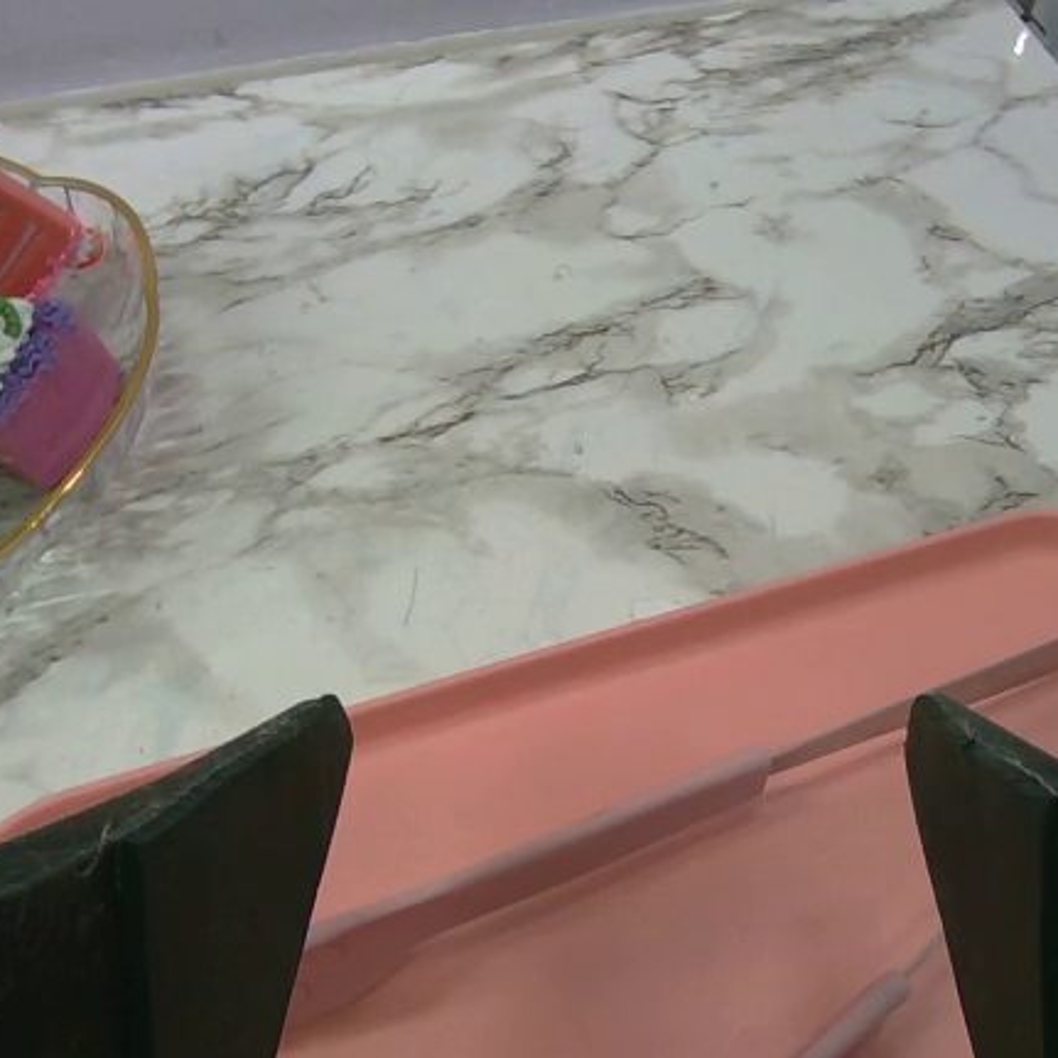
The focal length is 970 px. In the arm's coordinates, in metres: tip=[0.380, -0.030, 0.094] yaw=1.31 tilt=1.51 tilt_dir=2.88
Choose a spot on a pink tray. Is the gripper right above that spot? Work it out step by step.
Pink tray: at (570, 1037)
Going straight down, the gripper lands at: (649, 895)
Error right in the picture ≈ -0.016 m
Error up in the picture ≈ -0.029 m
Picture right, in the arm's axes = (cos(yaw), sin(yaw)) = (cos(1.31), sin(1.31)) = (0.258, 0.966)
Picture up, in the arm's axes = (-sin(yaw), cos(yaw)) = (-0.966, 0.258)
Move = error right · picture right + error up · picture up = -0.016 · (0.258, 0.966) + (-0.029) · (-0.966, 0.258) = (0.024, -0.023) m
New position = tip + move = (0.380, -0.030) + (0.024, -0.023) = (0.404, -0.053) m
Length of the move = √(0.024² + (-0.023)²) = 0.033 m
Lined up (within 0.02 m)? 0.033 ≥ 0.02, so no
